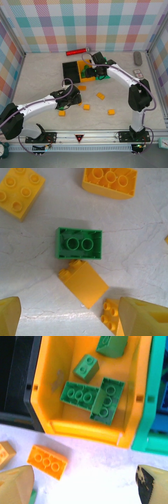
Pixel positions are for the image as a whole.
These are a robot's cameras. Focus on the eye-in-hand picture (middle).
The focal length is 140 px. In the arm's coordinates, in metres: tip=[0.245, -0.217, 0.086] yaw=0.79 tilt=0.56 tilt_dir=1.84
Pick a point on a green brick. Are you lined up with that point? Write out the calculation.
Green brick: pixel (79, 243)
Going straight down, the gripper lands at: (51, 284)
Offset right in the image ≈ 0.027 m
Offset up in the image ≈ 0.047 m
Image right, in the arm's axes = (cos(yaw), sin(yaw)) = (cos(0.79), sin(0.79)) = (0.704, 0.710)
Image up, in the arm's axes = (-sin(yaw), cos(yaw)) = (-0.710, 0.704)
Move = offset right * image right + offset up * image up = 0.027 * (0.704, 0.710) + 0.047 * (-0.710, 0.704) = (-0.014, 0.052) m
Target = tip + move = (0.245, -0.217) + (-0.014, 0.052) = (0.231, -0.165) m
Distance to move = sqrt((-0.014)^2 + 0.052^2) = 0.054 m
Lined up (within 0.02 m)? 0.054 >= 0.02, so no
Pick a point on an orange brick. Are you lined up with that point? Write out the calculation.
Orange brick: pixel (83, 283)
Going straight down, the gripper lands at: (51, 284)
Offset right in the image ≈ 0.025 m
Offset up in the image ≈ 0.006 m
Image right, in the arm's axes = (cos(yaw), sin(yaw)) = (cos(0.79), sin(0.79)) = (0.704, 0.710)
Image up, in the arm's axes = (-sin(yaw), cos(yaw)) = (-0.710, 0.704)
Move = offset right * image right + offset up * image up = 0.025 * (0.704, 0.710) + 0.006 * (-0.710, 0.704) = (0.013, 0.022) m
Target = tip + move = (0.245, -0.217) + (0.013, 0.022) = (0.258, -0.195) m
Distance to move = sqrt(0.013^2 + 0.022^2) = 0.026 m
Lined up (within 0.02 m)? 0.026 >= 0.02, so no
